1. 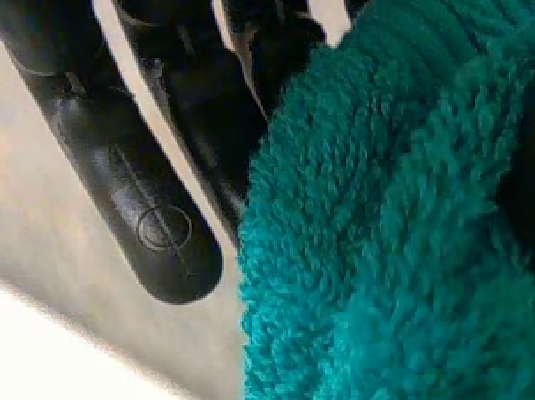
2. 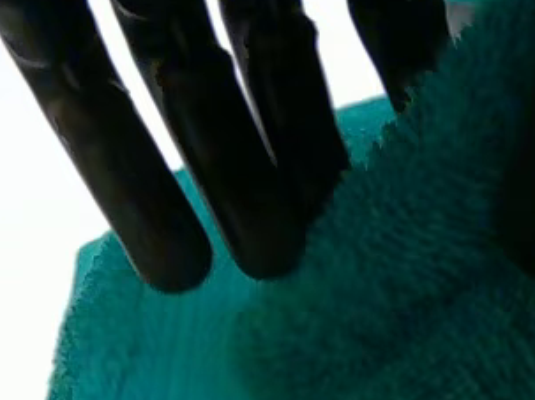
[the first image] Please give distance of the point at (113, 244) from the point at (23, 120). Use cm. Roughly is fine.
11 cm
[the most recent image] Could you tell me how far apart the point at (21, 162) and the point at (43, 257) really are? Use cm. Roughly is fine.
10 cm
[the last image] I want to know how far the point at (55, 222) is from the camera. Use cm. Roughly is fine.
30 cm
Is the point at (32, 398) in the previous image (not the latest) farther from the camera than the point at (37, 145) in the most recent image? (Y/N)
Y
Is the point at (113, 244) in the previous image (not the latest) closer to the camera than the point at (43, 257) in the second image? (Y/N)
N
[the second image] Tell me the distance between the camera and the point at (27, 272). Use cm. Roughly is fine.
28 cm
